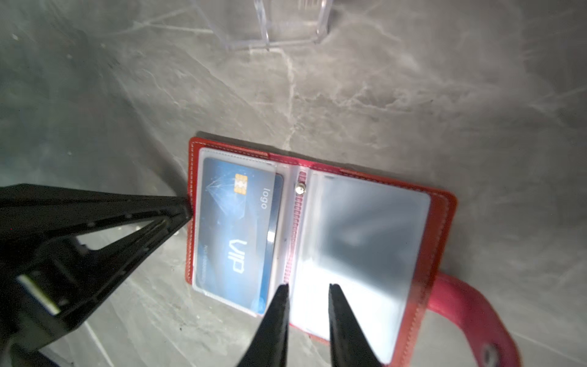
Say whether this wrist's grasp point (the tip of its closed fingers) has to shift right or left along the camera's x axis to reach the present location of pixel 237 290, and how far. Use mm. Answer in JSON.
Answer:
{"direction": "left", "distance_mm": 45}

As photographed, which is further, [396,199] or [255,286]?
[255,286]

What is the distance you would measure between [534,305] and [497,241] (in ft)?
0.11

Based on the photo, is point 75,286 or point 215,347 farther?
point 75,286

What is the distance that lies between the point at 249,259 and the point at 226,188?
1.78 inches

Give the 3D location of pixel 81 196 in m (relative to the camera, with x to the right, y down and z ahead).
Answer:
(-0.119, 0.010, 0.109)

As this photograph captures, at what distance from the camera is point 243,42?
0.12m

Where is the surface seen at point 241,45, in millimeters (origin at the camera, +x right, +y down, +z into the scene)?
(-38, -73, 122)

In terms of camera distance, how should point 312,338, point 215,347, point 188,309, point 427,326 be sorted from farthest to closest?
point 188,309 → point 312,338 → point 427,326 → point 215,347

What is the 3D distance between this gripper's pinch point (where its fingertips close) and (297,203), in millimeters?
45

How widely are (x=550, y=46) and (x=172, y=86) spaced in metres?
0.20

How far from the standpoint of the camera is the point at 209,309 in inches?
6.31

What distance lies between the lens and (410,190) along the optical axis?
104 mm

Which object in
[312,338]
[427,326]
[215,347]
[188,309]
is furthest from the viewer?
[188,309]

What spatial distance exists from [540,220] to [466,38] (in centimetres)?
8.5

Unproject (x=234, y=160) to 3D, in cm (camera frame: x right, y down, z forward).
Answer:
(-4.3, -1.0, 12.7)

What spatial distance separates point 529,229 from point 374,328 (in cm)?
9.0

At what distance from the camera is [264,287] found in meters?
0.13

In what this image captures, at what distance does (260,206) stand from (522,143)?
5.21 inches

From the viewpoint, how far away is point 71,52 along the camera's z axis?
16.2cm

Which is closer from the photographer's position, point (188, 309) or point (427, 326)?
point (427, 326)

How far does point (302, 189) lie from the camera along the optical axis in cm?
11.9

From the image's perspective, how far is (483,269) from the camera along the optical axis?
10.4 centimetres

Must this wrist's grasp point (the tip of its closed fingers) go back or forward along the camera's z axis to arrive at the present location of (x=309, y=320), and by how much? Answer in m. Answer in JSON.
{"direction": "forward", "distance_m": 0.035}

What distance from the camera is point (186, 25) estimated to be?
130 mm

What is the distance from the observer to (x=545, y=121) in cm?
8.9

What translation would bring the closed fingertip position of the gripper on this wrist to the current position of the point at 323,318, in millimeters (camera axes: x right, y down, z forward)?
(12, 30, 32)
